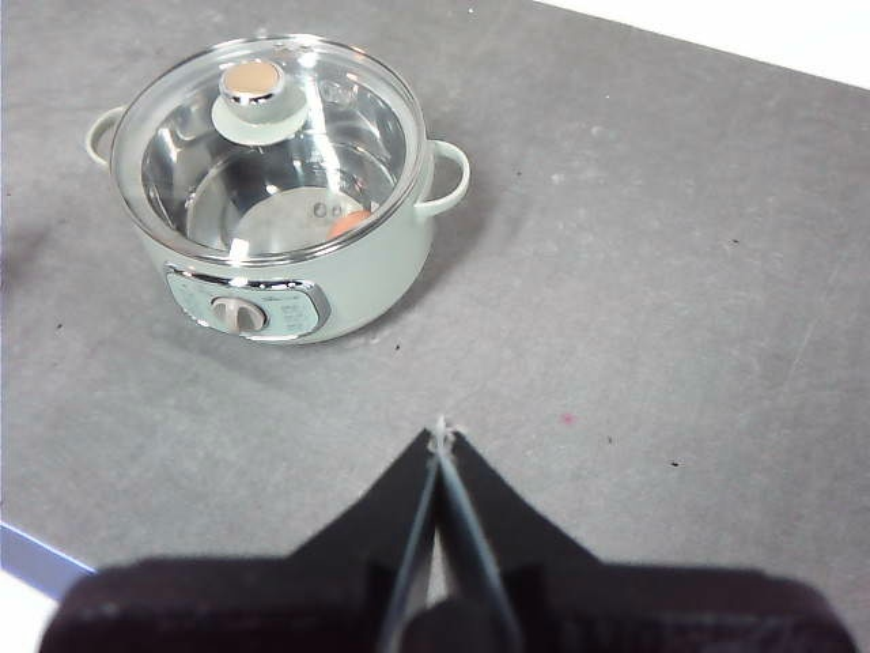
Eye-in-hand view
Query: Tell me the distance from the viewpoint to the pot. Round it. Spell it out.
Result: Forty-five centimetres.
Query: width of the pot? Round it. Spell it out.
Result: Twenty-four centimetres.
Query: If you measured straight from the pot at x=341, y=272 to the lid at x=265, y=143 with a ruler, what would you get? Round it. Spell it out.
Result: Eleven centimetres.
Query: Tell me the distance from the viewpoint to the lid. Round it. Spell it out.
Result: Forty-four centimetres.
